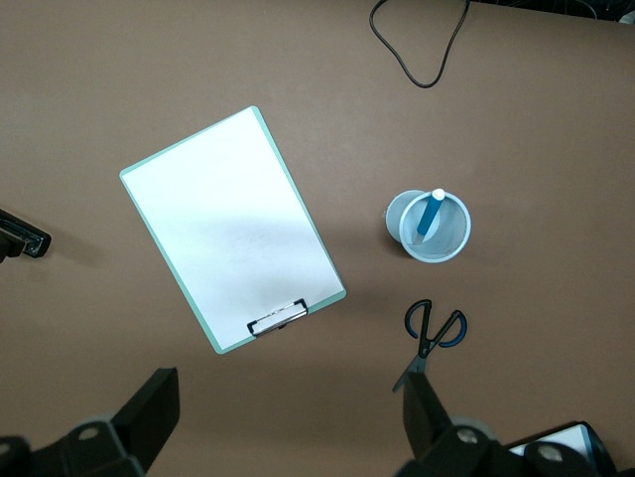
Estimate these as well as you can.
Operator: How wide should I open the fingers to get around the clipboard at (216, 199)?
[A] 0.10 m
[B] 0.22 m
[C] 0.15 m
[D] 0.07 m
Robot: B
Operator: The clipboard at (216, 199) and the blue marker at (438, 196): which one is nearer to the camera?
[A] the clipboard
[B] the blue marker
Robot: B
